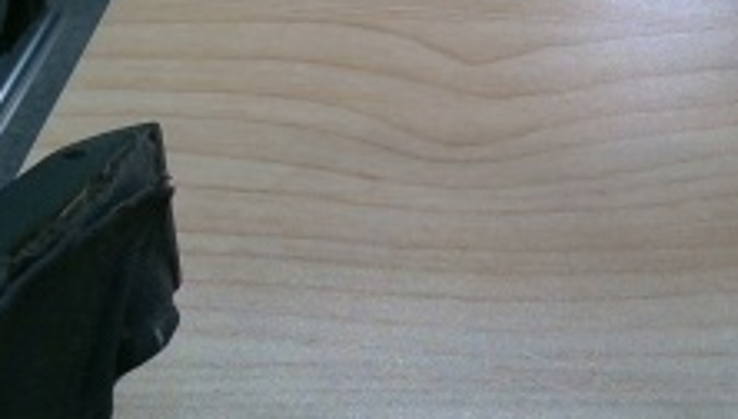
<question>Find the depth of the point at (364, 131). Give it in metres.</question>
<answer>0.150</answer>
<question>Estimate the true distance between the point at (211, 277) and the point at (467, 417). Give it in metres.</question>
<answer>0.051</answer>
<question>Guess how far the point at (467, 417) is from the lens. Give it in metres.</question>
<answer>0.114</answer>
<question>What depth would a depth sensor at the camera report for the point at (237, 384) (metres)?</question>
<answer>0.121</answer>
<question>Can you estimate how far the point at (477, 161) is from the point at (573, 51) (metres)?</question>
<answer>0.040</answer>
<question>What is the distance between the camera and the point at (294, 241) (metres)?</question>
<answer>0.135</answer>
